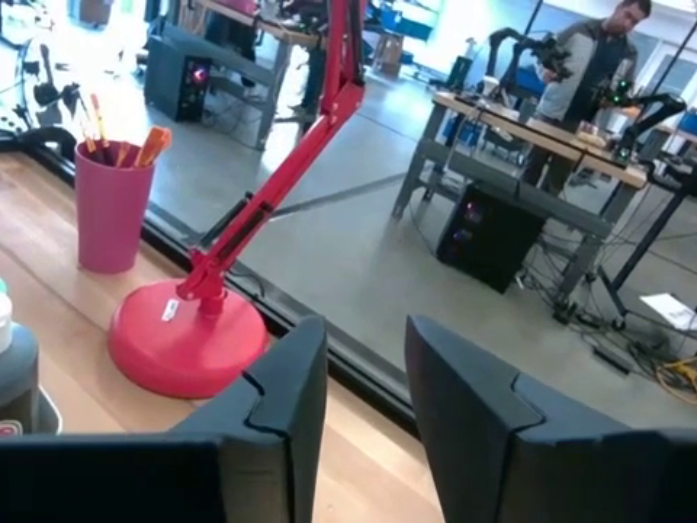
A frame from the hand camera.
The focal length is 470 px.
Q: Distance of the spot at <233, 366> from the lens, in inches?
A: 16.5 in.
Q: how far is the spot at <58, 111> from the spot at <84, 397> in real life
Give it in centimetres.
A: 243.1 cm.
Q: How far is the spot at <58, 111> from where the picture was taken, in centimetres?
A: 228.3 cm.
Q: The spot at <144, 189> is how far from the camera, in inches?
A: 18.9 in.
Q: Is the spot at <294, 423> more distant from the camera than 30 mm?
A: Yes.
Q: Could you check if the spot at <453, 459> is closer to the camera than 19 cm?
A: Yes.
